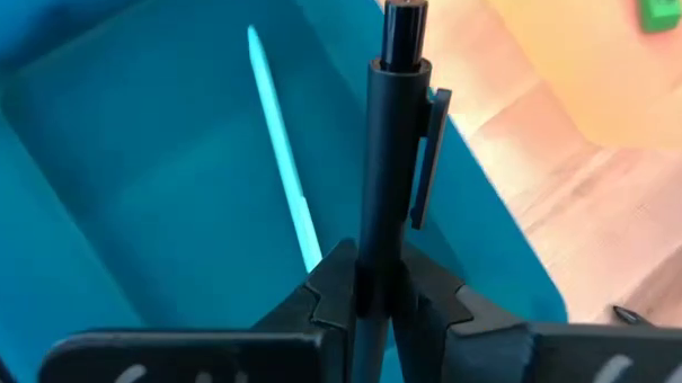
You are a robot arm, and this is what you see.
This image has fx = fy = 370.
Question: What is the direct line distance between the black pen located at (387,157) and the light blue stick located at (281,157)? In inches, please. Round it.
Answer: My estimate is 5 in.

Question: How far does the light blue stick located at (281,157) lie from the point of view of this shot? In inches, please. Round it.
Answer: Estimated at 8 in.

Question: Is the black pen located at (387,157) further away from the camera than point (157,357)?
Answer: yes

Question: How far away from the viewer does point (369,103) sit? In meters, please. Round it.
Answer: 0.07 m.

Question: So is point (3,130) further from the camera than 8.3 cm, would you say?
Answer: yes

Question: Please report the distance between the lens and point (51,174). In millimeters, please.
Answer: About 193 mm from the camera.

